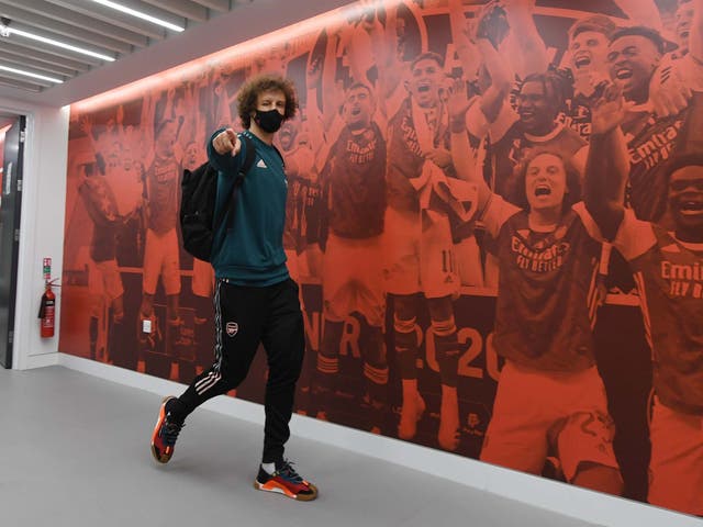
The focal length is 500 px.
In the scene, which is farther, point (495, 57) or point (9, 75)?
point (9, 75)

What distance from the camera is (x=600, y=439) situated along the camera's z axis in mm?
1994

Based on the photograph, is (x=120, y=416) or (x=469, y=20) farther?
(x=120, y=416)

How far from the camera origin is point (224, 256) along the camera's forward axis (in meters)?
2.19

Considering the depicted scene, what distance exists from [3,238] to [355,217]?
13.2 feet

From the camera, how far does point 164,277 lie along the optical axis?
380 cm

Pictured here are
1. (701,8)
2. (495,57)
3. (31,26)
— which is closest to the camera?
(701,8)

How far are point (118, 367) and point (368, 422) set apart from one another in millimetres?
2512

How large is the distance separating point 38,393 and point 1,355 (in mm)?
1449

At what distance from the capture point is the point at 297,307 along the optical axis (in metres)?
2.28

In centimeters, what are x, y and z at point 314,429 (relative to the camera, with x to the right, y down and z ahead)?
(-21, 96, 287)

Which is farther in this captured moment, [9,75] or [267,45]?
[9,75]

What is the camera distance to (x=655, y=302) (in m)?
1.89

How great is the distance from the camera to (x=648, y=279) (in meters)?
1.91

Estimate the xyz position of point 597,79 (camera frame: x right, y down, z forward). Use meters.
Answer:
(1.00, -0.75, 2.03)

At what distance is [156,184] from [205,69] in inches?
38.0

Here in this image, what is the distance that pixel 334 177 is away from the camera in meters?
2.85

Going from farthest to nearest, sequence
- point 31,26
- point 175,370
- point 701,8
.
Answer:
1. point 175,370
2. point 31,26
3. point 701,8

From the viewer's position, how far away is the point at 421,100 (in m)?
2.51

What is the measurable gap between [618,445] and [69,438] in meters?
2.74

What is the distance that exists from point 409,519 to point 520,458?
0.57 meters

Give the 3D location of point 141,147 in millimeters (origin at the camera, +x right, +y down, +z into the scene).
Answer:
(-1703, -938, 4039)

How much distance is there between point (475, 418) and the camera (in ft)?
7.56
